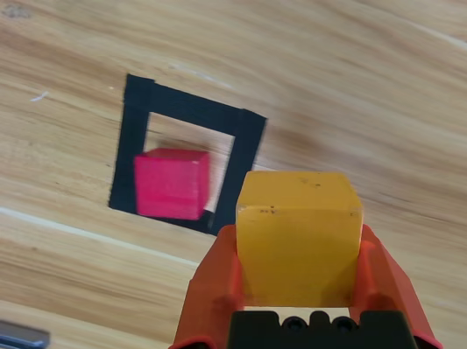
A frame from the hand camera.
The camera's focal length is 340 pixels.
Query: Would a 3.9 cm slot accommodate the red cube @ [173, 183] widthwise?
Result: No.
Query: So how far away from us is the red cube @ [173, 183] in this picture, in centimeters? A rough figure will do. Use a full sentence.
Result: The red cube @ [173, 183] lies at roughly 22 cm from the camera.
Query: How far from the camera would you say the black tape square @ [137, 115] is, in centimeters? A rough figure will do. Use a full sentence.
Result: In this image, the depth of the black tape square @ [137, 115] is roughly 25 cm.
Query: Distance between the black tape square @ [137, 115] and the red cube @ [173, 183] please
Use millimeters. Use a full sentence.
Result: From the black tape square @ [137, 115] to the red cube @ [173, 183] it is 67 mm.
